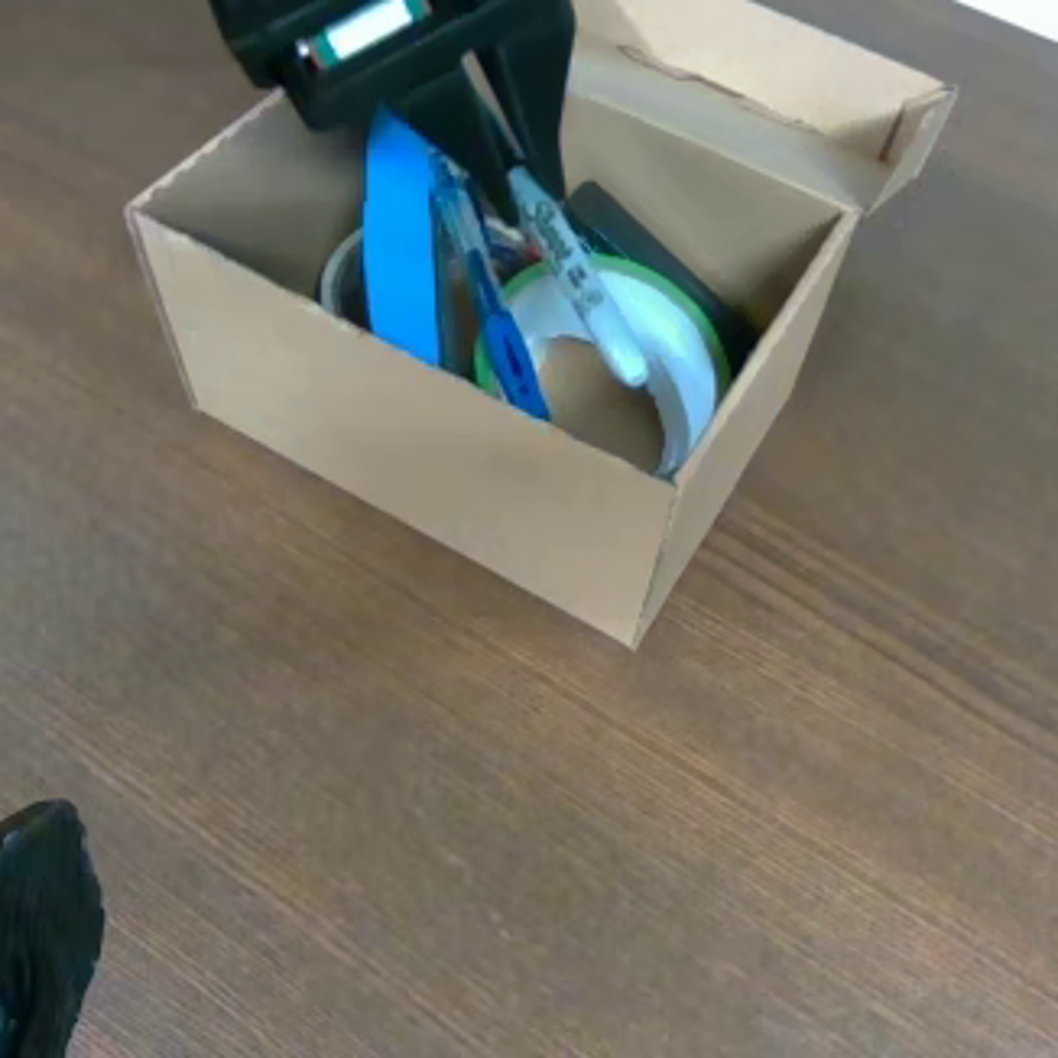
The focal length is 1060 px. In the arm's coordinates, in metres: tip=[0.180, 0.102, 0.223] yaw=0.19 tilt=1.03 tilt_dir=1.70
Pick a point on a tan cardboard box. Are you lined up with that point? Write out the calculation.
Tan cardboard box: at (699, 63)
Where the gripper would land, going straight down: below the image
Offset right in the image ≈ 0.057 m
Offset up in the image ≈ 0.394 m
Image right, in the arm's axes = (cos(yaw), sin(yaw)) = (cos(0.19), sin(0.19)) = (0.982, 0.189)
Image up, in the arm's axes = (-sin(yaw), cos(yaw)) = (-0.189, 0.982)
Move = offset right × image right + offset up × image up = 0.057 × (0.982, 0.189) + 0.394 × (-0.189, 0.982) = (-0.018, 0.398) m
Goal = tip + move = (0.180, 0.102) + (-0.018, 0.398) = (0.162, 0.500) m
Distance to move = √((-0.018)² + 0.398²) = 0.398 m
Lined up (within 0.02 m)? 0.398 ≥ 0.02, so no
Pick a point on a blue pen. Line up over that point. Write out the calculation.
Blue pen: at (511, 361)
Where the gripper would land, going straight down: below the image
Offset right in the image ≈ -0.015 m
Offset up in the image ≈ 0.206 m
Image right, in the arm's axes = (cos(yaw), sin(yaw)) = (cos(0.19), sin(0.19)) = (0.982, 0.189)
Image up, in the arm's axes = (-sin(yaw), cos(yaw)) = (-0.189, 0.982)
Move = offset right × image right + offset up × image up = -0.015 × (0.982, 0.189) + 0.206 × (-0.189, 0.982) = (-0.054, 0.199) m
Goal = tip + move = (0.180, 0.102) + (-0.054, 0.199) = (0.126, 0.301) m
Distance to move = √((-0.054)² + 0.199²) = 0.206 m
Lined up before moving (within 0.02 m)? 0.206 ≥ 0.02, so no
